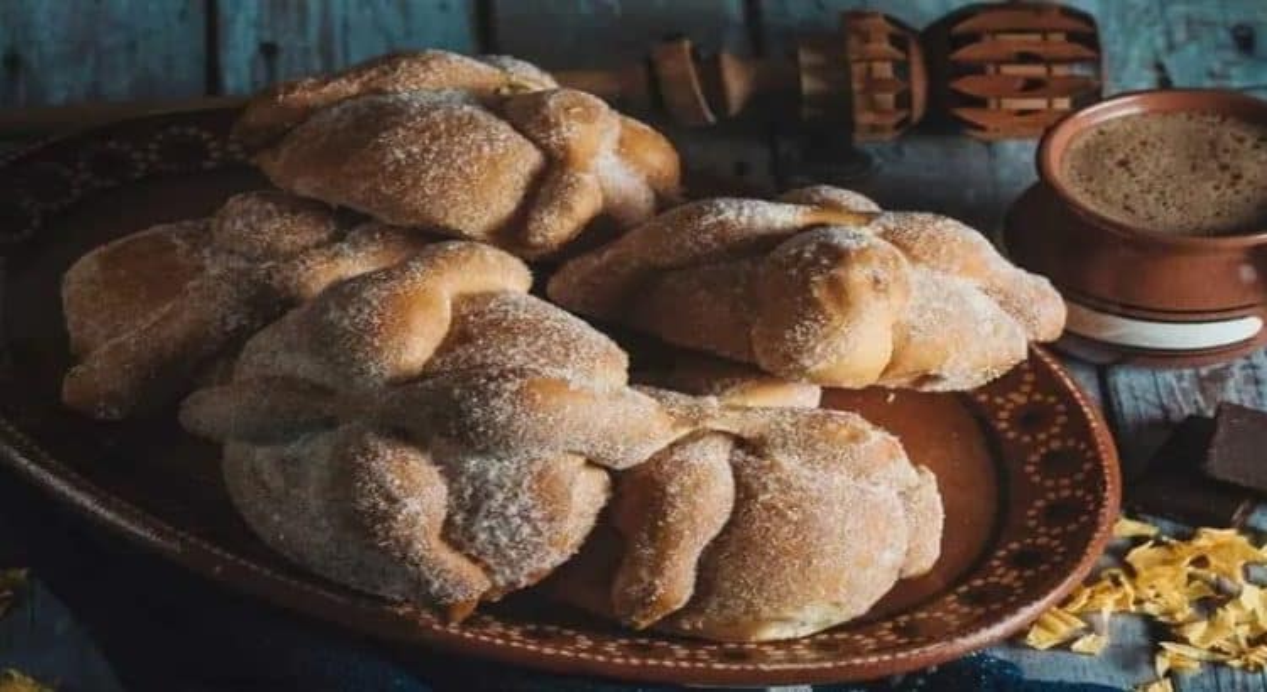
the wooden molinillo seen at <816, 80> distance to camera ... 903 mm
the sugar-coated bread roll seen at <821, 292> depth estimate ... 690 mm
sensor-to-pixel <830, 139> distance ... 916 mm
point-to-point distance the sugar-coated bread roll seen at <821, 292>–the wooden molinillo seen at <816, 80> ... 223 mm
